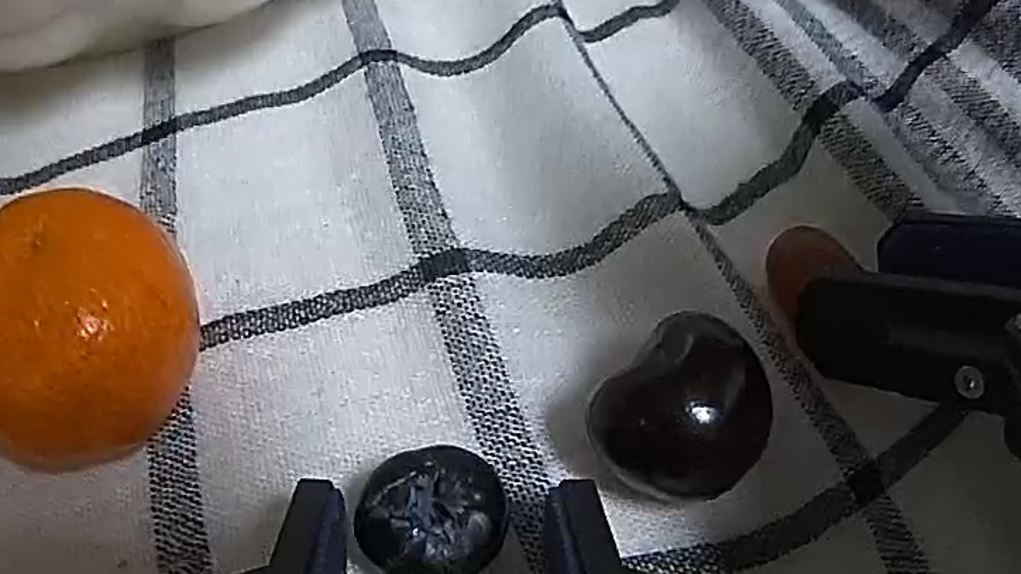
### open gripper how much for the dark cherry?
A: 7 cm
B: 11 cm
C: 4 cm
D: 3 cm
D

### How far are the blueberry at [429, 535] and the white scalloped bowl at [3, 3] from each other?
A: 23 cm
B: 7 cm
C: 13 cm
C

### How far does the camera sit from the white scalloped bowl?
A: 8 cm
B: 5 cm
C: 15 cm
C

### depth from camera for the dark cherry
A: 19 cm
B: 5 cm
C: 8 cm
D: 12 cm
D

